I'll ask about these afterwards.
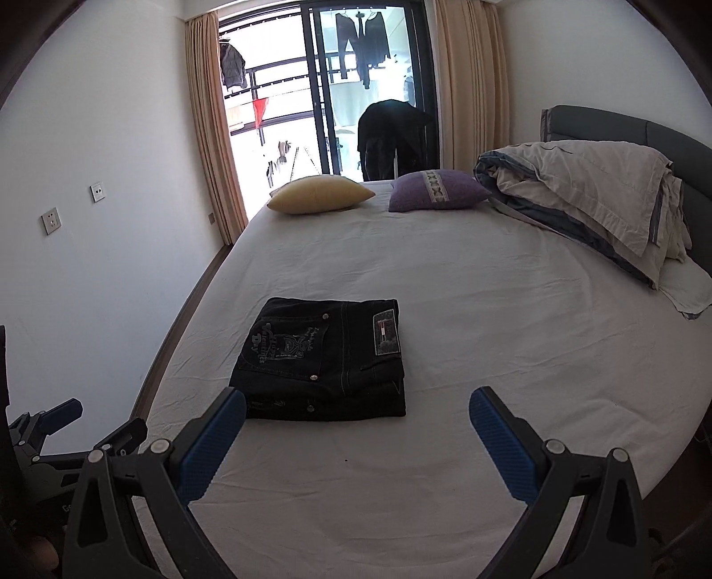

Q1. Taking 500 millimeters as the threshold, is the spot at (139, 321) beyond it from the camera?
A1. Yes

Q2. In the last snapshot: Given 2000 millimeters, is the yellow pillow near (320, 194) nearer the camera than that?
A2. Yes

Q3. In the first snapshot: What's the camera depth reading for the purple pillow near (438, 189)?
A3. I'd estimate 975 millimeters.

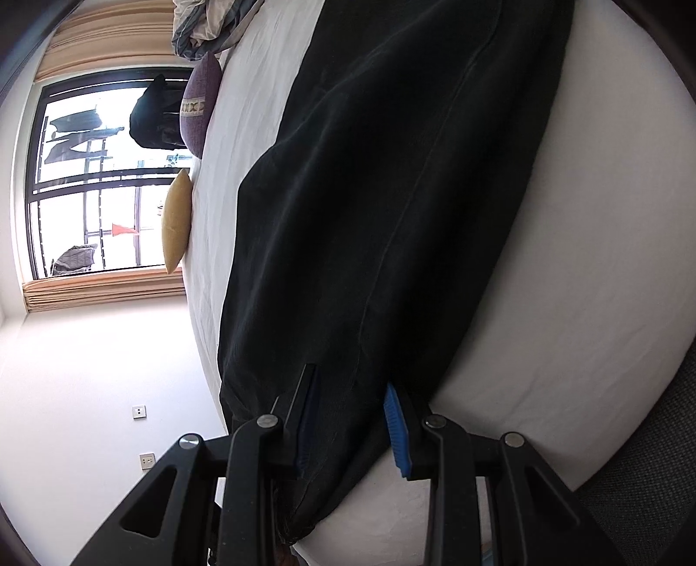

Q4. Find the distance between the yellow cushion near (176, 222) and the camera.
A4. It's 852 millimeters away.

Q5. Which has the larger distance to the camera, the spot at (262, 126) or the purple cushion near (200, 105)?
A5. It's the purple cushion near (200, 105).

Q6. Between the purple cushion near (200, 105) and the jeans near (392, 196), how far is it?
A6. Estimated: 945 millimeters.

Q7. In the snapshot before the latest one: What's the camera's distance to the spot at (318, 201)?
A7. It's roughly 1012 millimeters from the lens.

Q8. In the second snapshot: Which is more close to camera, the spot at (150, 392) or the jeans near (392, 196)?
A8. It's the jeans near (392, 196).

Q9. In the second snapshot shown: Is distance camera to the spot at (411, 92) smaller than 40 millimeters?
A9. No

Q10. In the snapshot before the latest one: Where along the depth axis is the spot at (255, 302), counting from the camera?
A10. Somewhere near 581 millimeters.

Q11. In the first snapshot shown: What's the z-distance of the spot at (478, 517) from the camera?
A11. Roughly 214 millimeters.

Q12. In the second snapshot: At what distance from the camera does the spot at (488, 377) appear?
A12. About 89 millimeters.

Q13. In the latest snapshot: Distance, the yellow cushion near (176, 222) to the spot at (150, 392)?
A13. Straight line: 1135 millimeters.

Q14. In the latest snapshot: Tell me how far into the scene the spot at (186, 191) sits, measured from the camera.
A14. Depth: 840 millimeters.

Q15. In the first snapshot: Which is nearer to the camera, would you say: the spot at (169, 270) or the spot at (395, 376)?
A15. The spot at (395, 376), it seems.

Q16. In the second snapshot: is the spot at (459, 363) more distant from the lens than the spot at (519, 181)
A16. Yes

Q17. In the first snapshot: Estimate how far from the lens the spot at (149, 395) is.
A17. I'd estimate 1163 millimeters.

